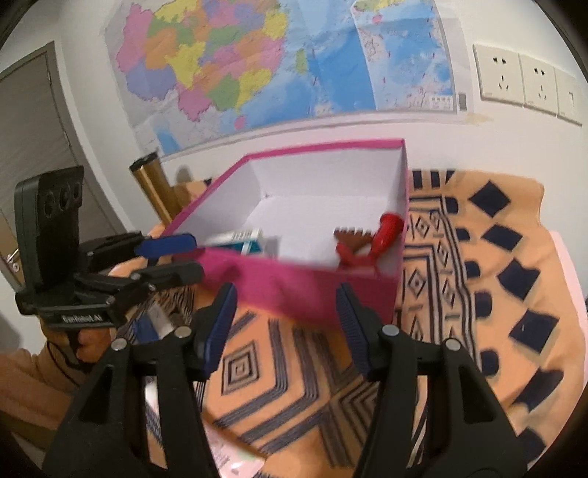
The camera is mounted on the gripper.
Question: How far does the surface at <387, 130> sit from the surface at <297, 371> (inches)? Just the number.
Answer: 13.9

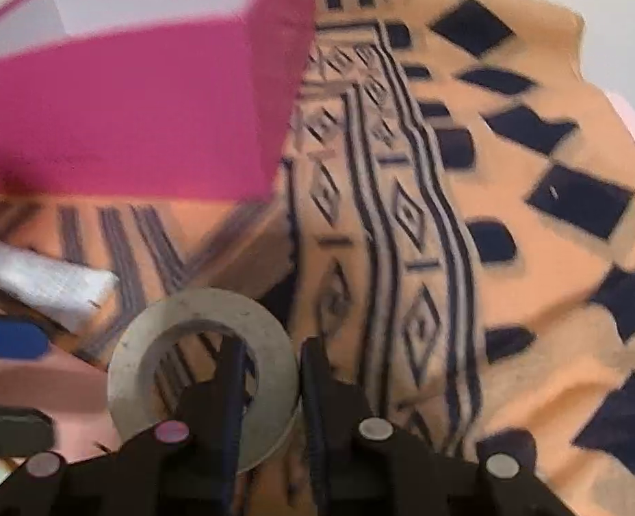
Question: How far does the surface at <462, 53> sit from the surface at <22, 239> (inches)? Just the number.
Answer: 15.3

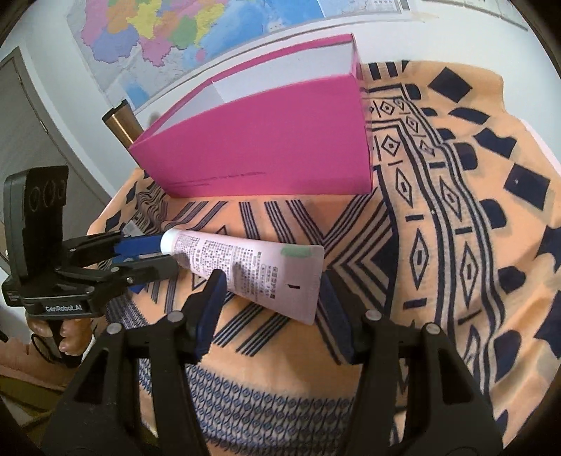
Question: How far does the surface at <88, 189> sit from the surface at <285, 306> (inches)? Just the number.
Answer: 61.6

